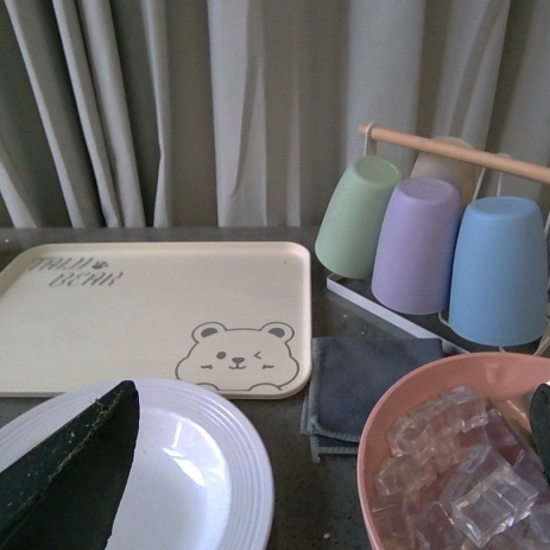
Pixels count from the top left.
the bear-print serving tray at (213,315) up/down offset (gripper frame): Down 21.2 cm
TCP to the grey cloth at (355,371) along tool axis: 25.6 cm
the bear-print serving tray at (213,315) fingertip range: 42.6 cm
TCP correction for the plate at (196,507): Left 7.6 cm and down 21.7 cm
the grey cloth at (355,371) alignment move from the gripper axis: Right 4.5 cm and down 20.6 cm
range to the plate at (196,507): 31.9 cm
